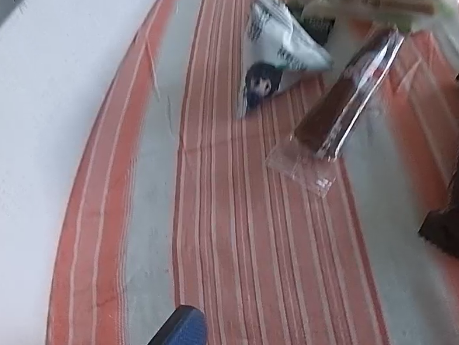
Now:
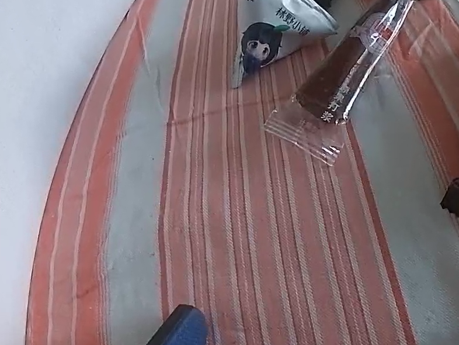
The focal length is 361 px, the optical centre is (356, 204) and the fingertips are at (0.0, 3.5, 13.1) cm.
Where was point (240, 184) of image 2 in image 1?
[244, 210]
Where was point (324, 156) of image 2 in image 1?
[318, 189]
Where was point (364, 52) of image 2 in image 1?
[356, 92]
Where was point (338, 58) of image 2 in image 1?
[332, 98]
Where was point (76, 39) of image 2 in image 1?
[89, 64]
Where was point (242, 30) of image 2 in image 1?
[245, 67]
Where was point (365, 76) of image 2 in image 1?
[356, 115]
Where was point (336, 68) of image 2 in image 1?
[330, 108]
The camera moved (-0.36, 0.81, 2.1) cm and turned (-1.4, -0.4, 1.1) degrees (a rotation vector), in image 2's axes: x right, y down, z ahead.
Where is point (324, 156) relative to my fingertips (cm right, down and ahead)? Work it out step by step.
In image 1: (318, 189)
Lens distortion: small
Corrected for the turn = (318, 189) rotated by (1.4, 0.4, -1.1) degrees = (320, 181)
Disparity in y = 181 - 156 = 25 px
Pixels from centre = 181 - 204 = -23 px
Depth = (focal length · move down - pixels from centre · move ahead) / disparity = (361 · 0.81 - (-23) · 2.1) / 25 = (292.41 - (-48.3)) / 25 = 340.71 / 25 = 13.6 cm
Right of the camera = (x - centre x) · depth / focal length = (324 - 356) · 13.6 / 361 = -1.2 cm
Down from the camera = (y - centre y) · depth / focal length = (156 - 204) · 13.6 / 361 = -1.8 cm
Offset = (right, down, depth) - fingertips = (-1.2, -1.8, 13.6) - (0.0, 3.5, 13.1) = (-1.2, -5.3, 0.5) cm
Between the fingers? no
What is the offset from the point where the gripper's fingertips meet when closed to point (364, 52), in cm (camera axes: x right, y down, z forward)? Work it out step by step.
In image 1: (356, 92)
Lens distortion: too large to triangulate
Estimated depth ≈ 15.3 cm
Right of the camera ≈ 0.4 cm
Down from the camera ≈ -6.9 cm
Offset = (right, down, depth) - fingertips = (0.4, -6.9, 15.3) - (0.0, 3.5, 13.1) = (0.4, -10.4, 2.2) cm
Between the fingers? no
